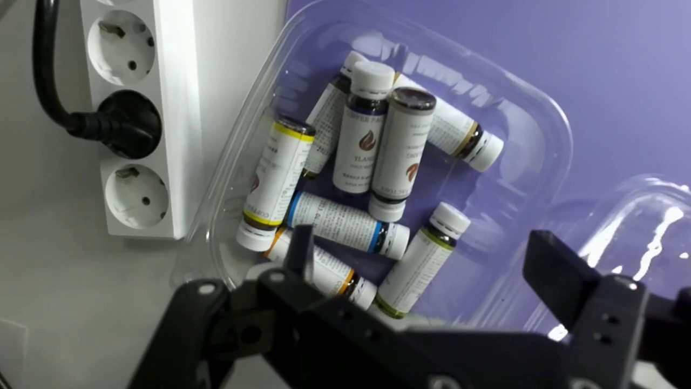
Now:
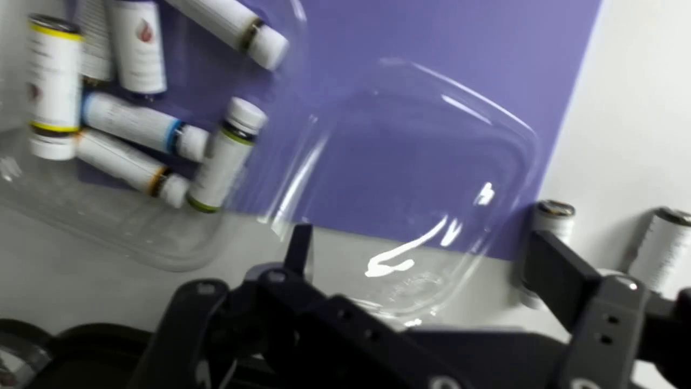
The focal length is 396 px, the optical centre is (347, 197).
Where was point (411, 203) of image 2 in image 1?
hidden
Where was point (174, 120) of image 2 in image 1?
[372, 222]
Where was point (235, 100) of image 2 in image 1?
[443, 205]
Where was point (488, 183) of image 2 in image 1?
out of view
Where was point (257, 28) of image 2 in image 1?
[479, 136]
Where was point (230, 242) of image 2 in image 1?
hidden
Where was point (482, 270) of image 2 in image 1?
out of view
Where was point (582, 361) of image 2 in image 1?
on the gripper
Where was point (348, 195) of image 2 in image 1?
hidden
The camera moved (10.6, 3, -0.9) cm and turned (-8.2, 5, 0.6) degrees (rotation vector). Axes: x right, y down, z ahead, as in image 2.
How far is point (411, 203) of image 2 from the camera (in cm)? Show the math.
In image 1: hidden, so can't triangulate
Estimated depth ≈ 29.0 cm
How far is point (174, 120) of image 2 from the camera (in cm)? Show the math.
In image 1: (372, 222)
Lens distortion: small
Without the rotation = (372, 222) rotated by (8.2, -5, -0.6) degrees = (337, 165)
Shift in x = 337 - 174 = 163 px
Pixels from centre = 337 - 347 = -10 px
Depth = (focal length × move right - pixels from centre × move ahead) / shift = (396 × 10.6 - (-10) × (-0.9)) / 163 = (4197.6 - 9) / 163 = 4188.6 / 163 = 25.7 cm
